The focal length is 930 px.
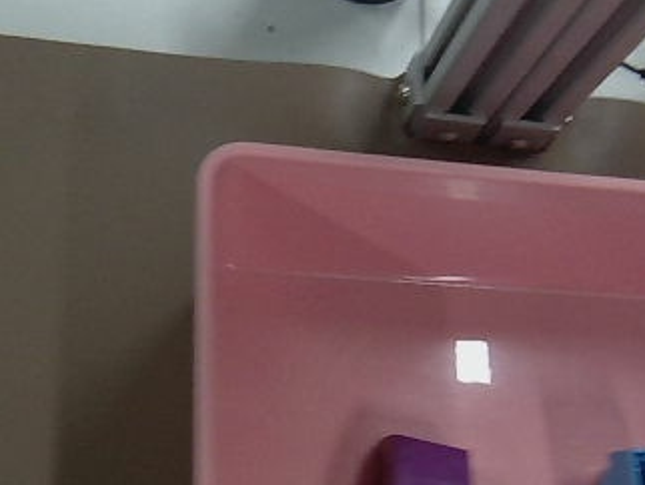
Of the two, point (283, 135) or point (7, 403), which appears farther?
point (283, 135)

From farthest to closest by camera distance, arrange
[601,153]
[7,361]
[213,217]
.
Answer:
[601,153], [7,361], [213,217]

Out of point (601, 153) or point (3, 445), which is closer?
point (3, 445)

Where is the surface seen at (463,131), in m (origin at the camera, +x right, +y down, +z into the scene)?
(0.061, -0.048, 0.409)

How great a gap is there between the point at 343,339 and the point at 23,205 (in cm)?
14.2

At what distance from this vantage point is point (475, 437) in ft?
1.250

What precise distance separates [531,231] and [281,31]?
25.6 centimetres

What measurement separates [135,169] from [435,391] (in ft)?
0.512

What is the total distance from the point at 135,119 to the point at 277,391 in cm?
13.2

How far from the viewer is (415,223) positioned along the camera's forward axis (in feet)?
1.119

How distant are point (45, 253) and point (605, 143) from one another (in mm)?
254

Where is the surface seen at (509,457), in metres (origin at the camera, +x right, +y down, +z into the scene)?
(0.077, 0.089, 0.381)

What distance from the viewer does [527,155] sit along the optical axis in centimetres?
42.5

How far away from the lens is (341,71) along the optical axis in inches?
16.63

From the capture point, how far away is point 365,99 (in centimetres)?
42.0

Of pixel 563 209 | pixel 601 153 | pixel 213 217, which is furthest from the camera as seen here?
pixel 601 153

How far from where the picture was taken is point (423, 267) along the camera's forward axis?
0.386 m

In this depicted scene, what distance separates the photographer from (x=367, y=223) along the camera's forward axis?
0.341 meters

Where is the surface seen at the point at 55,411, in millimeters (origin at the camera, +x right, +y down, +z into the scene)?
(-103, 65, 352)

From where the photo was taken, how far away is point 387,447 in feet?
1.162

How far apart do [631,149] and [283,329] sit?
0.186 metres

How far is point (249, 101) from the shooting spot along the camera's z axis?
0.411 metres

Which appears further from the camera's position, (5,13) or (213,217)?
(5,13)
